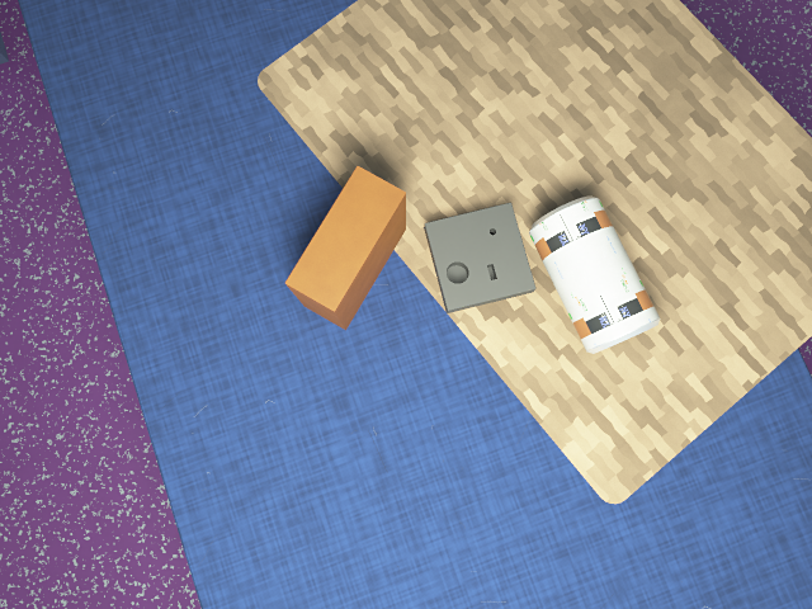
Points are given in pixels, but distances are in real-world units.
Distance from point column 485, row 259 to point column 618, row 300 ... 121 mm
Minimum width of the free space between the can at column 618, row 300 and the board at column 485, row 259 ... 8 mm
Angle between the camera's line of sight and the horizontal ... 80°
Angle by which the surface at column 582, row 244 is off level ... 12°
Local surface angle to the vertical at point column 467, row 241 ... 90°
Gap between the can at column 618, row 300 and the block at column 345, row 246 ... 108 mm
